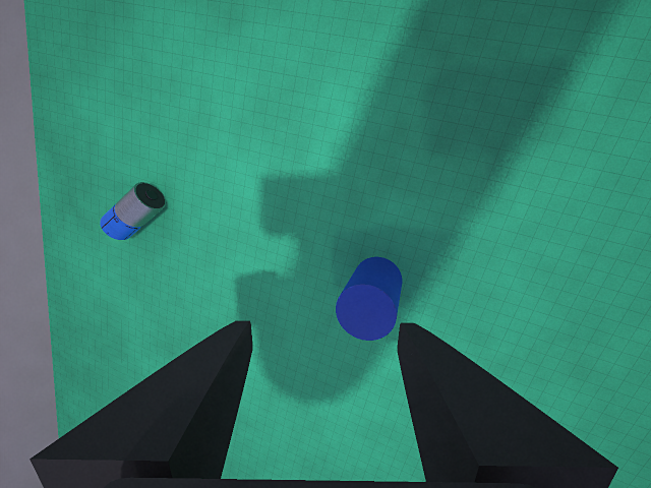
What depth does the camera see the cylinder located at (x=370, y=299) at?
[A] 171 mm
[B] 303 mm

A

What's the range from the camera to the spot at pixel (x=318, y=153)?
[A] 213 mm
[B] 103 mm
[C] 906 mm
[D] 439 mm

A

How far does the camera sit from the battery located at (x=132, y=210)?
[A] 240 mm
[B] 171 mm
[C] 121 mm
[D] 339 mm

A

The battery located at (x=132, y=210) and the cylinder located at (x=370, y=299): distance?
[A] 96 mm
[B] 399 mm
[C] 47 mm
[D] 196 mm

D

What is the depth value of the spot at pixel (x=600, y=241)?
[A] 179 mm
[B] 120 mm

A

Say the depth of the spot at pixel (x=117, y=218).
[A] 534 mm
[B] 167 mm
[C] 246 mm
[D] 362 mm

C

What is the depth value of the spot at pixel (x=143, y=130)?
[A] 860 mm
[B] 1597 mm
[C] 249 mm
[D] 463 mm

C

